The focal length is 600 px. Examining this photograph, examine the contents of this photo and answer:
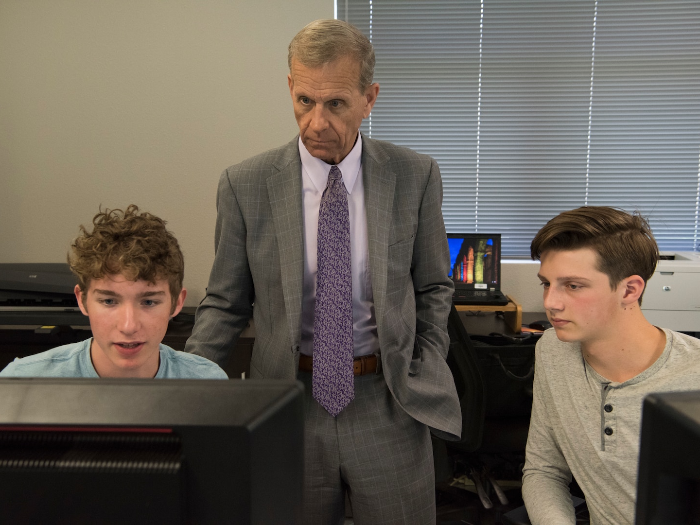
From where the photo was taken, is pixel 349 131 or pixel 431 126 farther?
pixel 431 126

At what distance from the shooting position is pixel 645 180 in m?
3.19

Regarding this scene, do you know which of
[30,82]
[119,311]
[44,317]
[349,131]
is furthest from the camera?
[30,82]

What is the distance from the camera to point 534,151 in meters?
3.19

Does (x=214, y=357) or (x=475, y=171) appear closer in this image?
(x=214, y=357)

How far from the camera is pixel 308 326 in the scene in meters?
1.39

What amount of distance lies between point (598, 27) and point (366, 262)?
241 cm

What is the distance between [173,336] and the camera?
244 centimetres

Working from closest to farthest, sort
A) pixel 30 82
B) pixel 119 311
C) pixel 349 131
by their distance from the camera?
pixel 119 311 < pixel 349 131 < pixel 30 82

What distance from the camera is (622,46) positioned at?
122 inches

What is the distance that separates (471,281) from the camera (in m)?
2.90

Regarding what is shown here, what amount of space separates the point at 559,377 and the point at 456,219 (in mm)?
1983

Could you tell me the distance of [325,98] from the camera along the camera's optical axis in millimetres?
1217

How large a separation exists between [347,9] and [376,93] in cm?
188

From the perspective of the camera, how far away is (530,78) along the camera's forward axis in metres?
3.14

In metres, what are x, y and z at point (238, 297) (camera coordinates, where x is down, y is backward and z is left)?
(0.08, -1.41, 0.26)

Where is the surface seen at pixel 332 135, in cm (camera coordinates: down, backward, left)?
(-27, -127, 4)

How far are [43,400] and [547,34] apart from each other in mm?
3187

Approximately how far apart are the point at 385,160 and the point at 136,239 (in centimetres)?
60

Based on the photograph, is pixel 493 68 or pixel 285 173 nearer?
pixel 285 173

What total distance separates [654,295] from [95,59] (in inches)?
110

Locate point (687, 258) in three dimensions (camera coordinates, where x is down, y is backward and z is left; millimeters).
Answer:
(-19, -2783, -1551)

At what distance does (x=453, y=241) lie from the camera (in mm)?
2948
